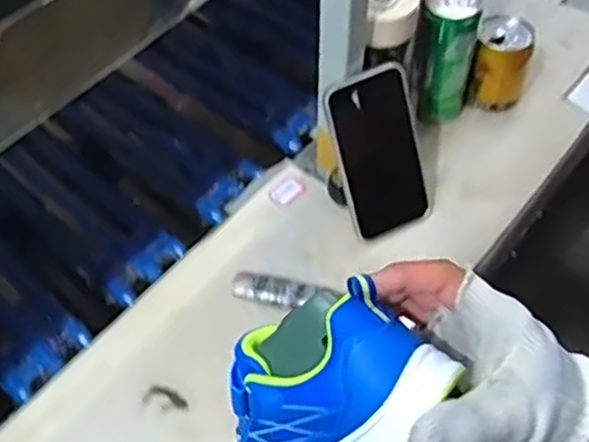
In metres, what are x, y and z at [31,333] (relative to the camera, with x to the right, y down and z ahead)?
(-0.274, 0.117, 0.681)

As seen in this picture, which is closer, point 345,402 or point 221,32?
point 345,402

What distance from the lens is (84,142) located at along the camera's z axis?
849 millimetres

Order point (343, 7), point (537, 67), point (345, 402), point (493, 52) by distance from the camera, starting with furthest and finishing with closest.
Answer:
point (537, 67) > point (493, 52) > point (343, 7) > point (345, 402)

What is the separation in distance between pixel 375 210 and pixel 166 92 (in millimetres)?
359

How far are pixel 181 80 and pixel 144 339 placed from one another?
15.06 inches

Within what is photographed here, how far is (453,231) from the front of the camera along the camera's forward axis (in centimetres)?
67.1

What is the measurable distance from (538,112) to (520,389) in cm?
44.5

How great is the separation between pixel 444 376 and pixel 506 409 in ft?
0.115

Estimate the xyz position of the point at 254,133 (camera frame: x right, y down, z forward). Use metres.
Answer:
(-0.054, -0.115, 0.871)

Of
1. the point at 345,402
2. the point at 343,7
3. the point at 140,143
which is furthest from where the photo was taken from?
the point at 140,143

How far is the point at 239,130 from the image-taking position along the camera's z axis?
0.870 metres

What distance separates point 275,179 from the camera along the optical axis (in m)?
0.718

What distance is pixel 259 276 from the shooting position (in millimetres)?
630

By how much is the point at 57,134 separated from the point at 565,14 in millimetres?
659

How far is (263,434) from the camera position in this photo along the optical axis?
1.445 ft

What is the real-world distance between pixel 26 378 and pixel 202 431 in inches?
8.39

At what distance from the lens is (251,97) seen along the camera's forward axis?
0.854m

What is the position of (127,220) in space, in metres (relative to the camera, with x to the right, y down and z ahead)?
(-0.220, -0.001, 0.863)

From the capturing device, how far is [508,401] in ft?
1.258

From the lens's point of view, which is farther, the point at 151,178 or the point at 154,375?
the point at 151,178

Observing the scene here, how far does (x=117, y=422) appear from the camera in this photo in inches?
22.32

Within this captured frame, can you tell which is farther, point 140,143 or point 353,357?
point 140,143
